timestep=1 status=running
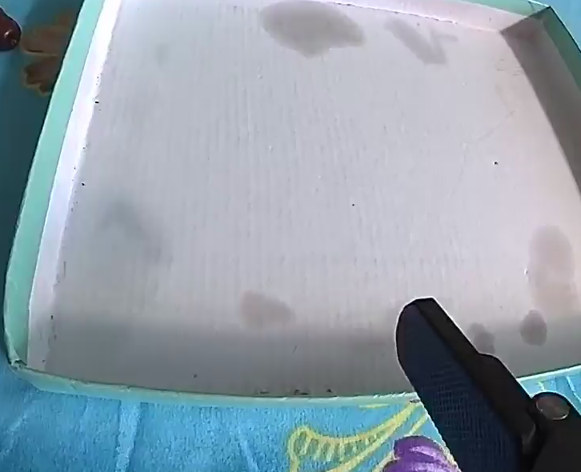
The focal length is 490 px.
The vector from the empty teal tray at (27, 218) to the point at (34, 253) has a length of 1.2 cm.
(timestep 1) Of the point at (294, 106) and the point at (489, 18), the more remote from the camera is the point at (489, 18).
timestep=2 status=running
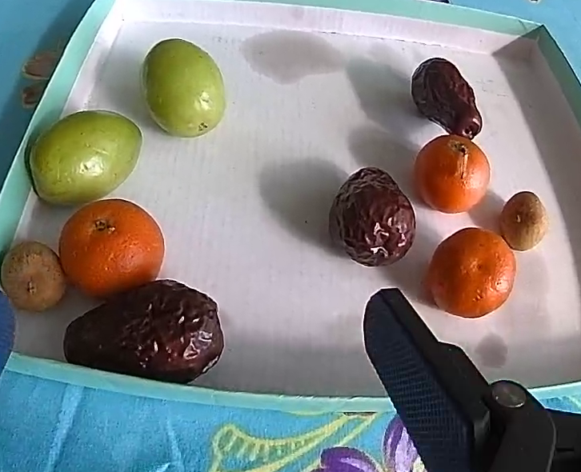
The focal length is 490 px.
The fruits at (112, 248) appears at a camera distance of 16.2 cm.
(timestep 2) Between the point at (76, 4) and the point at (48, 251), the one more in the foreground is the point at (48, 251).
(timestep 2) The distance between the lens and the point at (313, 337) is 18.7 cm.
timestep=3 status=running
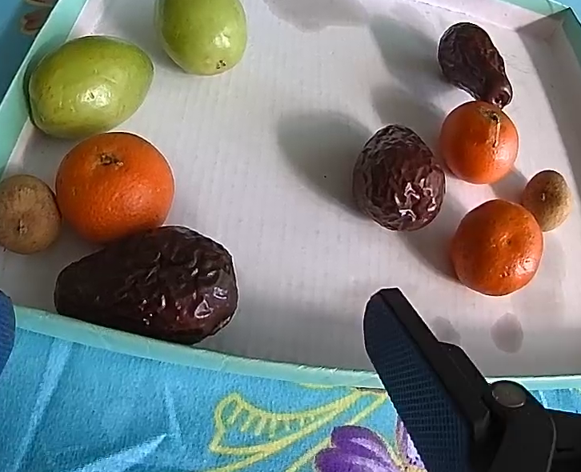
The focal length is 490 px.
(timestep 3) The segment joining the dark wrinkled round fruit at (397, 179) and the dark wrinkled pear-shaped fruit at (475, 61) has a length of 8.8 cm.
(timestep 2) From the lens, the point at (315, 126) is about 24.4 cm away.
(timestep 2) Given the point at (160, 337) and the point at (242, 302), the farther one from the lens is the point at (242, 302).
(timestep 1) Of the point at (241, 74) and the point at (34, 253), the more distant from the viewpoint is the point at (241, 74).
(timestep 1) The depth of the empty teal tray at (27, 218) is 14.4 cm.
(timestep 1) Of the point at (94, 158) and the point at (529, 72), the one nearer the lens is the point at (94, 158).
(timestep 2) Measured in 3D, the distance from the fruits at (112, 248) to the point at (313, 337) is 8.2 cm.
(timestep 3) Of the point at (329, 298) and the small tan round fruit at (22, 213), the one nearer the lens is the small tan round fruit at (22, 213).
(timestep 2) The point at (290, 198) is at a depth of 21.9 cm.
